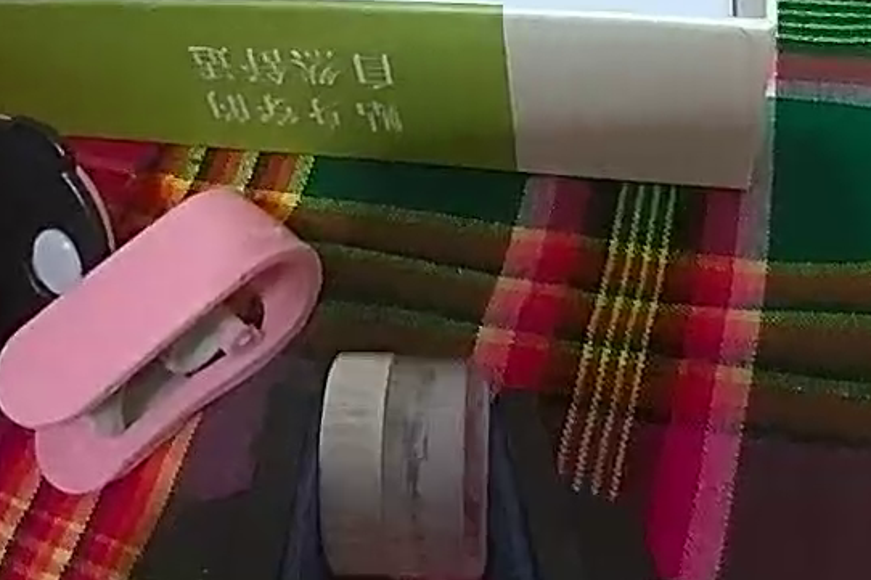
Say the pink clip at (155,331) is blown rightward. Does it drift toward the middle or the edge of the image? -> the middle
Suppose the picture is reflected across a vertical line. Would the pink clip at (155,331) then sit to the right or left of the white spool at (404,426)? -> right
